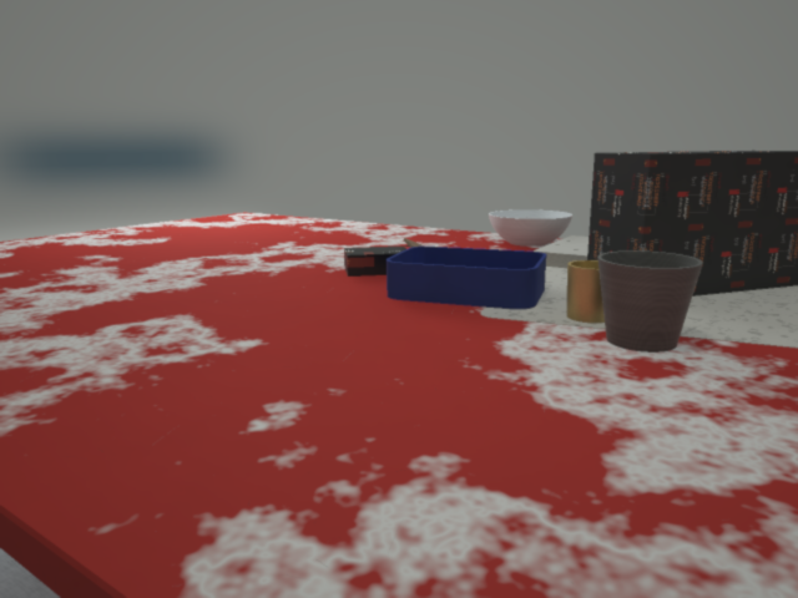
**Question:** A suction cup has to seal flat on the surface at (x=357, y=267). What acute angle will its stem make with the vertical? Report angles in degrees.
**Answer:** 90°

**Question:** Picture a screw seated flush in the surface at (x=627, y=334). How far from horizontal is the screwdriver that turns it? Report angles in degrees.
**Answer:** 10°

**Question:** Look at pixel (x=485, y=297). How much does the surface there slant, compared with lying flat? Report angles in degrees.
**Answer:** 90°

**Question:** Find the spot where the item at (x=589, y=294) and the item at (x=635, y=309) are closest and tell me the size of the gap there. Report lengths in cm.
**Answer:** 2 centimeters

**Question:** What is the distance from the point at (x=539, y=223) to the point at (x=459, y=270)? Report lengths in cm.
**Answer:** 41 centimeters

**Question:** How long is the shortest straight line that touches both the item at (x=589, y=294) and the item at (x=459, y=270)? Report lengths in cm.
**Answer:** 4 centimeters

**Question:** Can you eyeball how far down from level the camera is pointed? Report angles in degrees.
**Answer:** 14°

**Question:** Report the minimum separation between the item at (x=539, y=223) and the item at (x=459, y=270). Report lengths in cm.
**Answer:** 28 centimeters

